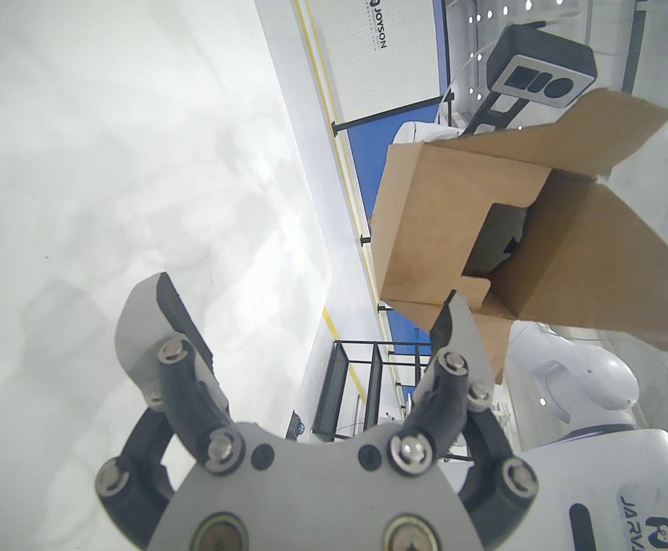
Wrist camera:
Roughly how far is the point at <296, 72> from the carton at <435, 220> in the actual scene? 8.2 feet.
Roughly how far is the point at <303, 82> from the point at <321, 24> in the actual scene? 2.1 feet.
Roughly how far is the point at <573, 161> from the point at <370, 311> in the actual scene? 12.4 feet.
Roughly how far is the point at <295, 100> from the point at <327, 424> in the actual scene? 8.5 feet.
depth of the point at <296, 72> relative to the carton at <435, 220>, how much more 6.2 feet.
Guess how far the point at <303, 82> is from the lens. 6.9 feet.
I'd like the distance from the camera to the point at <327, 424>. 6.5 feet.
